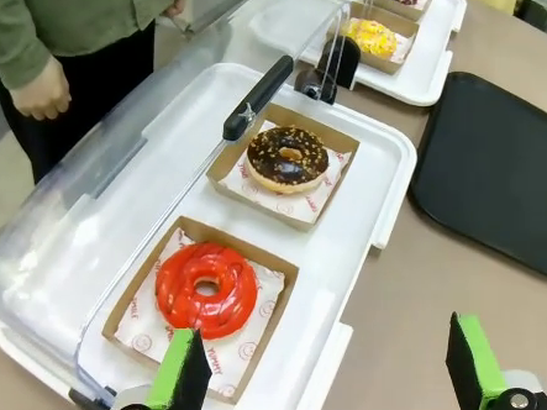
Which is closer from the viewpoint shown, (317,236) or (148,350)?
(148,350)

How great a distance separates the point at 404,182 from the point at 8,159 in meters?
1.507

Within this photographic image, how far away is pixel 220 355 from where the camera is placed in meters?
0.391

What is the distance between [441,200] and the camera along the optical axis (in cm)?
53.8

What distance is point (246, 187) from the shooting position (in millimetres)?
498

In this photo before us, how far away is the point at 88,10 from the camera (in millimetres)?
609

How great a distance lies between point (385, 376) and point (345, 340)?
6.0 centimetres

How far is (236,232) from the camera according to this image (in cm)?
47.2

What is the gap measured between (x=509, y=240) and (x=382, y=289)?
0.648 feet

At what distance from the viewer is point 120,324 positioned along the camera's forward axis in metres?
0.393

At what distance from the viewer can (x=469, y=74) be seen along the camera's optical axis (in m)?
0.695

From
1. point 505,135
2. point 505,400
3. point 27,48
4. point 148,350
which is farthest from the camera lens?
point 505,135

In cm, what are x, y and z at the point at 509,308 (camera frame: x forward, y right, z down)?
(45.8, 27.1, 12.1)

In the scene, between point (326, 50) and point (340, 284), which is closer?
point (340, 284)

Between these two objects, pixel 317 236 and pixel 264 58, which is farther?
pixel 317 236

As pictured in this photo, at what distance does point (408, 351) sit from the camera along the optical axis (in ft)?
1.382

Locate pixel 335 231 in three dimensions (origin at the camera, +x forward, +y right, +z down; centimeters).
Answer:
(49.0, 6.8, 2.9)

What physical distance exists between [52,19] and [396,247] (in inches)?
23.38

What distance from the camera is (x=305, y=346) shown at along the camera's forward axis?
1.342 ft

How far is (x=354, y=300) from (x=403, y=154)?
0.679ft

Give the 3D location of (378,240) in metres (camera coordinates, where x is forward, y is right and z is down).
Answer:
(0.466, 0.111, 0.038)

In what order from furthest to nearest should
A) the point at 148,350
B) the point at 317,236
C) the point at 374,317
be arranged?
the point at 317,236 > the point at 374,317 > the point at 148,350

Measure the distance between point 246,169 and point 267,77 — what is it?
19.9 cm
